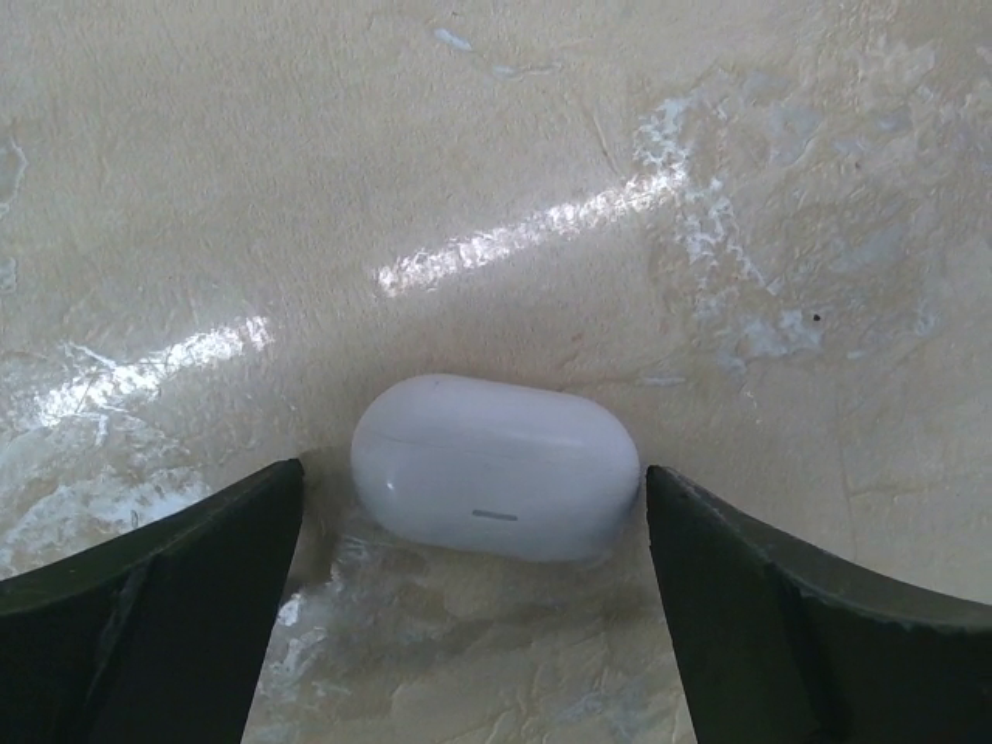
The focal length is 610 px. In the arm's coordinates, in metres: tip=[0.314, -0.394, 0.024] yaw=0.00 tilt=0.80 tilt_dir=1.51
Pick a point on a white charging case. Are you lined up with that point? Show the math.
White charging case: pixel (467, 464)
Spot straight below the gripper: (472, 476)
Offset right in the image: about -0.002 m
Offset up in the image: about 0.006 m
Image right, in the arm's axes = (cos(yaw), sin(yaw)) = (cos(0.00), sin(0.00)) = (1.000, 0.000)
Image up, in the arm's axes = (-sin(yaw), cos(yaw)) = (0.000, 1.000)
Move = offset right * image right + offset up * image up = -0.002 * (1.000, 0.000) + 0.006 * (0.000, 1.000) = (-0.002, 0.006) m
Target = tip + move = (0.314, -0.394) + (-0.002, 0.006) = (0.312, -0.388) m
Distance to move = sqrt((-0.002)^2 + 0.006^2) = 0.006 m
Lined up (within 0.02 m)? 0.006 < 0.02, so yes
